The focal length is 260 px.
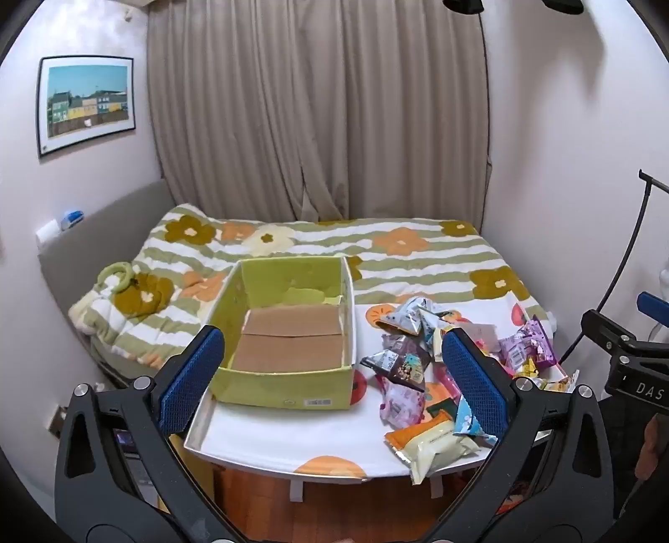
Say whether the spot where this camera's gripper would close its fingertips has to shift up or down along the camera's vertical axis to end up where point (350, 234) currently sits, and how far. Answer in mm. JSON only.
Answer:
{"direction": "up", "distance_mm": 177}

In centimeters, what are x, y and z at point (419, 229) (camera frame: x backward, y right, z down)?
(-147.9, 50.6, -18.2)

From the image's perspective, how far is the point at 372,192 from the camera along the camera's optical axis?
1512 mm

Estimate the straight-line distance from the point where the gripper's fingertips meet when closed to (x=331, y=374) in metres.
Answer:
0.250

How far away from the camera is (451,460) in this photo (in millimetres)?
267

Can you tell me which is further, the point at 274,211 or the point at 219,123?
the point at 274,211

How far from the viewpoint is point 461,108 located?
1246 millimetres

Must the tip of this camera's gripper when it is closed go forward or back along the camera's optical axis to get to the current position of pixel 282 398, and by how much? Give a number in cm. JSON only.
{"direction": "forward", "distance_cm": 23.8}

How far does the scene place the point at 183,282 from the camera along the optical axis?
1035 millimetres

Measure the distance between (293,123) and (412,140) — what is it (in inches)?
27.39

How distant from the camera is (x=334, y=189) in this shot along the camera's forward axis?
1462mm

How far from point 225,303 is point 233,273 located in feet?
0.288

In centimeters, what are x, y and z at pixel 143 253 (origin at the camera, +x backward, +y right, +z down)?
(-106.6, -99.1, -3.1)

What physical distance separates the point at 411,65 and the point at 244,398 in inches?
66.67

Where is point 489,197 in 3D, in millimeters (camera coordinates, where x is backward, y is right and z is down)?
(-1398, 983, -398)

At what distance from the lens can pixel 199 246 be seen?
126.6cm

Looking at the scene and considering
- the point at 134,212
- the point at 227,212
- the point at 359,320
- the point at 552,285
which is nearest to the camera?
the point at 359,320

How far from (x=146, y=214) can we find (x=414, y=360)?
1.551m

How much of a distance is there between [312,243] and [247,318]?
2.792 feet

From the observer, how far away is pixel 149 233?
3.877ft

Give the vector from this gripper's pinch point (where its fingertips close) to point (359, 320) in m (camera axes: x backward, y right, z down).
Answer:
(-0.479, 0.059, 0.111)

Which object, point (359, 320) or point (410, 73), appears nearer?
point (359, 320)

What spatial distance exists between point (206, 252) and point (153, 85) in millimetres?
1153

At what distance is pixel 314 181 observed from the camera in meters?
1.397

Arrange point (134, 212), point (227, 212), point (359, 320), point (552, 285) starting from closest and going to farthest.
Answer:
1. point (359, 320)
2. point (552, 285)
3. point (134, 212)
4. point (227, 212)

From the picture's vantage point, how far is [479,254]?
1.174m
